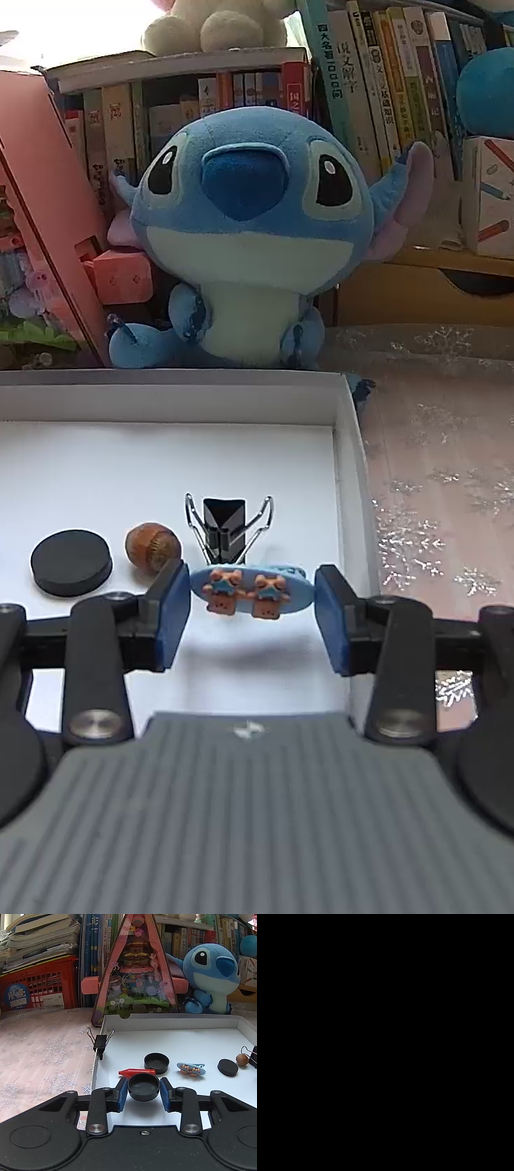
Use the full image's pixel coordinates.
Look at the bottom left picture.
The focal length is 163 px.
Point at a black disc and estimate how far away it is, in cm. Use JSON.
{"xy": [227, 1067], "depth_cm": 21.7}
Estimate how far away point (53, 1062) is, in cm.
21.5
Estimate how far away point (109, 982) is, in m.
0.288
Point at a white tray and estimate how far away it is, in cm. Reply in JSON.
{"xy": [167, 1022], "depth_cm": 30.8}
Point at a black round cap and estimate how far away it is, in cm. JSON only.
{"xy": [143, 1087], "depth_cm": 16.4}
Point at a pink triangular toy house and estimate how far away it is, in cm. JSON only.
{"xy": [135, 970], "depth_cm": 28.9}
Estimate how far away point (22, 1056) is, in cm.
21.8
